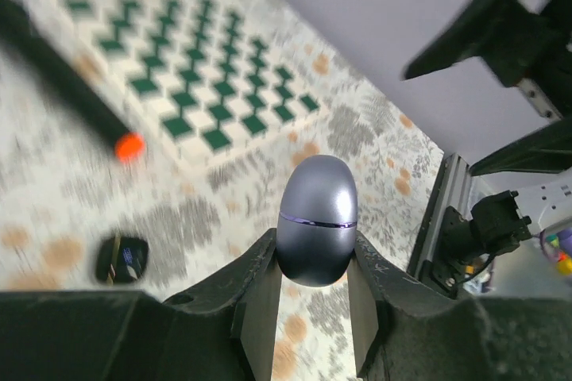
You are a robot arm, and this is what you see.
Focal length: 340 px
1. What depth does the camera see the small black oval case at column 121, row 259 at in cm?
About 31.9 centimetres
2. Sideways, where's the small black oval case at column 121, row 259 compared to the fingertips in cm?
Left by 18.3 centimetres
